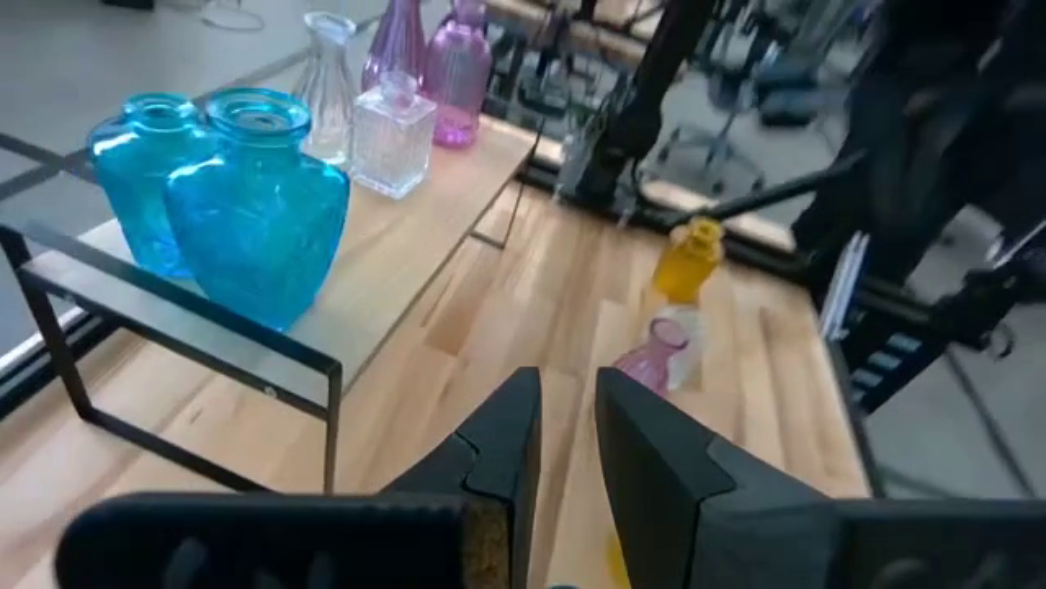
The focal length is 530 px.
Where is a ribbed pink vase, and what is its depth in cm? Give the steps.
Position in the image: (460, 48)
Edges: (426, 68), (487, 77)
Apparent span = sqrt((487 - 426)^2 + (77 - 68)^2) = 62 px
Real span: about 5.8 cm
Distance = focal length * real span / apparent span = 530 * 5.8 / 62 = 49.6 cm
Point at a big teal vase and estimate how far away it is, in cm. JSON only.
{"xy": [259, 198], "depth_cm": 25.0}
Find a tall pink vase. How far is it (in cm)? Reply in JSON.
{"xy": [397, 48], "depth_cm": 50.4}
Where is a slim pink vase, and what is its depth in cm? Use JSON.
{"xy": [644, 362], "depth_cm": 48.5}
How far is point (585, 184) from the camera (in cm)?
80.8
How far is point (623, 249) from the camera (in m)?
0.760
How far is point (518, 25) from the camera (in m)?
1.637
